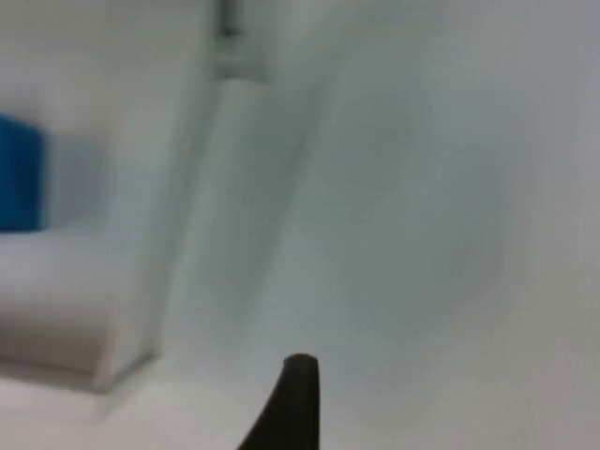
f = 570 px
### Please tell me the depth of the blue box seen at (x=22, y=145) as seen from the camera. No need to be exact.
Around 28 cm.

